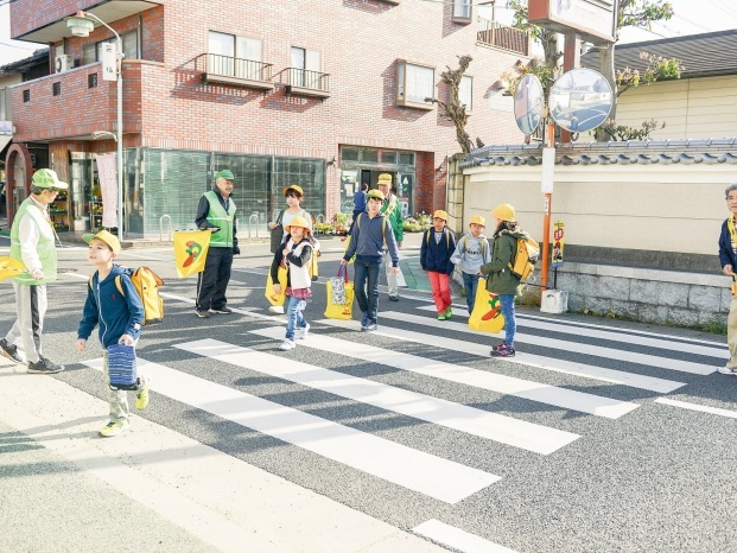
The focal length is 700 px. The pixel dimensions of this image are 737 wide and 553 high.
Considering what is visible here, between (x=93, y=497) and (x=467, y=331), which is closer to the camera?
(x=93, y=497)

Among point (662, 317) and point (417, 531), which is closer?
point (417, 531)

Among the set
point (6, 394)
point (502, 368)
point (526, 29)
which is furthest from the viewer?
point (526, 29)

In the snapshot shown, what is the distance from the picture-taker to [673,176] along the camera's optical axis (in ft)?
32.7

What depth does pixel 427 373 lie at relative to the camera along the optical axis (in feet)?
23.2

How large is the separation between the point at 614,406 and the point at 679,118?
1304cm

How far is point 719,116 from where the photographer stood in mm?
16181

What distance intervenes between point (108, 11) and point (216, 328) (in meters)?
16.5

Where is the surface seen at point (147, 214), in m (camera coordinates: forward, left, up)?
(21.13, 6.65, 1.88)

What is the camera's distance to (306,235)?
8.15 m

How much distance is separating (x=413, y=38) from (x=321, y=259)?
45.4ft

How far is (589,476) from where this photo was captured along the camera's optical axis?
455 cm

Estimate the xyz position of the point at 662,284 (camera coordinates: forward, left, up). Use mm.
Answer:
(9917, -4214, -111)

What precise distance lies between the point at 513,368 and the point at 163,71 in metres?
17.1

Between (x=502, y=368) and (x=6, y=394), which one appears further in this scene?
(x=502, y=368)

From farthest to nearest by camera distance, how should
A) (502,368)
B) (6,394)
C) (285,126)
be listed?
(285,126) → (502,368) → (6,394)

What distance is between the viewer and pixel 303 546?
3688 millimetres

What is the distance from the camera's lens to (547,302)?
1075 centimetres

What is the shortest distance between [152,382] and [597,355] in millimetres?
4865

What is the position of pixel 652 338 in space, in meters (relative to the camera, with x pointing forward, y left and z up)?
(9.00, -3.68, -0.81)

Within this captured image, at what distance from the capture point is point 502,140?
31998mm

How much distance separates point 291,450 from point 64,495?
1.50m

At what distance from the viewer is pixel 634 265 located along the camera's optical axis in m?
10.4
